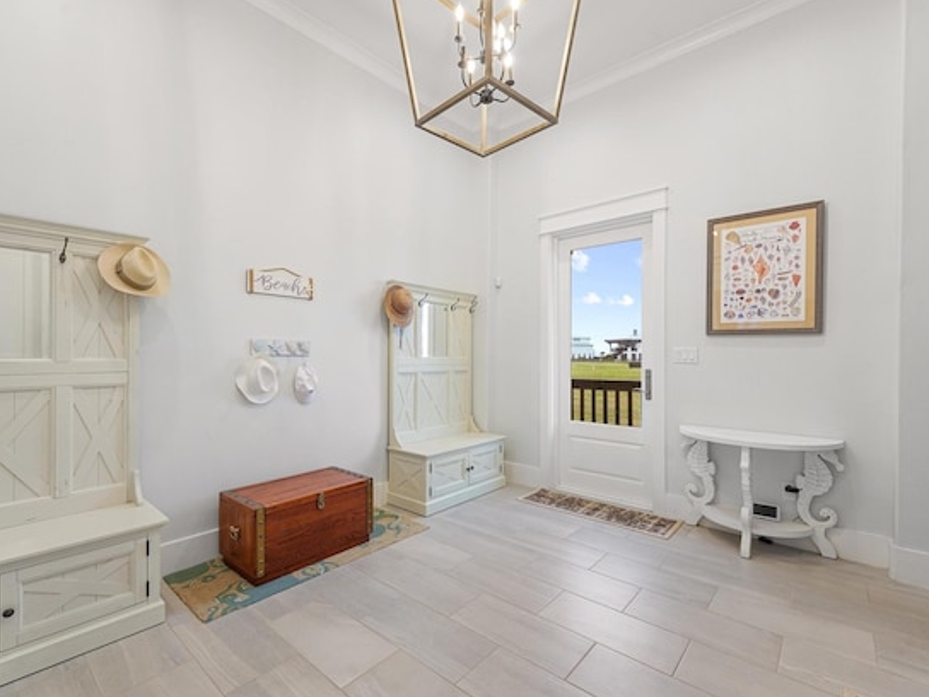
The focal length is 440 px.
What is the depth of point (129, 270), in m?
2.244
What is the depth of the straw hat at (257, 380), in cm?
285.7
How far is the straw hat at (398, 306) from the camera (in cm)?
366.2
